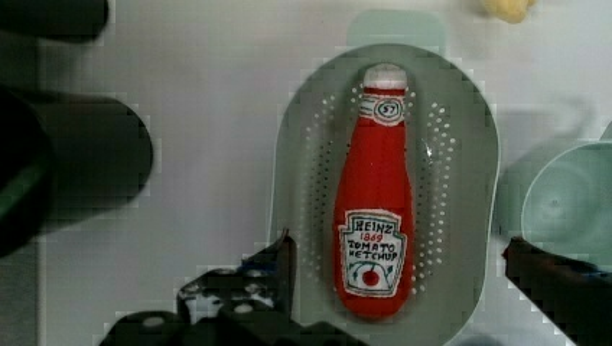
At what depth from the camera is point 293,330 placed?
0.295 feet

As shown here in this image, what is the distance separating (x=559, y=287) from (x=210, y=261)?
298 millimetres

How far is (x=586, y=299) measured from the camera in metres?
0.123

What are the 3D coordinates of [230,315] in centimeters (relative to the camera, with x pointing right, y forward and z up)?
(-1.8, 9.9, -3.3)

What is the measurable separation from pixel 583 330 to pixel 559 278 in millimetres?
16

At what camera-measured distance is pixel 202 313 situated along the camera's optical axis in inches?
4.07

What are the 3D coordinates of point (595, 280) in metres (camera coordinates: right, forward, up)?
(0.078, 0.123, -0.031)

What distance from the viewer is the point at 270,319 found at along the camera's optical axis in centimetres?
9.7

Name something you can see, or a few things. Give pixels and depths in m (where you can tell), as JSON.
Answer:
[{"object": "strainer", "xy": [477, 144]}, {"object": "ketchup", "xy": [374, 216], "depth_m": 0.254}]

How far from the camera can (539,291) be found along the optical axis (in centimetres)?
14.6

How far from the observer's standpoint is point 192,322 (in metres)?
0.102

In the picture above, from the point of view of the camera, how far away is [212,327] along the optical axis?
10.1cm

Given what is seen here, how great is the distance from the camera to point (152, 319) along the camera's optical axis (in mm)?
96
